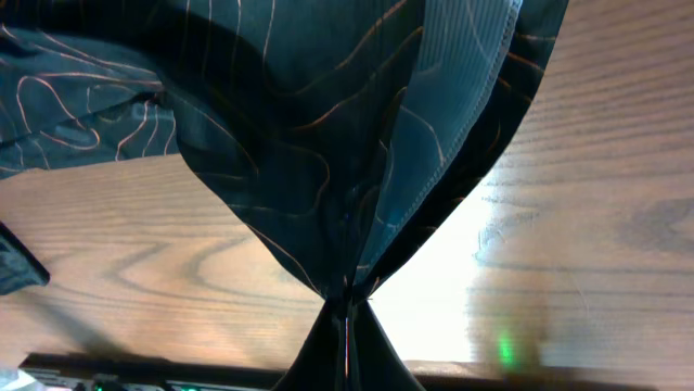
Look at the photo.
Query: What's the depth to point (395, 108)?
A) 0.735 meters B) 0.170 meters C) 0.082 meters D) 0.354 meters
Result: B
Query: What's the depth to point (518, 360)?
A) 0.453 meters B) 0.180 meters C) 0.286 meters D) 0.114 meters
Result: C
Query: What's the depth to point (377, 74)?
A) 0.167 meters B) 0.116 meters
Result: A
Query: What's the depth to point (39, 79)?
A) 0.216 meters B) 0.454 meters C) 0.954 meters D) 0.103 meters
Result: A
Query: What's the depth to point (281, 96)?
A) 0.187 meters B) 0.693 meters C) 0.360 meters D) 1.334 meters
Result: A
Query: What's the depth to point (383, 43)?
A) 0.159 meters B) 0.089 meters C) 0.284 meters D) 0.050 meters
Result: A
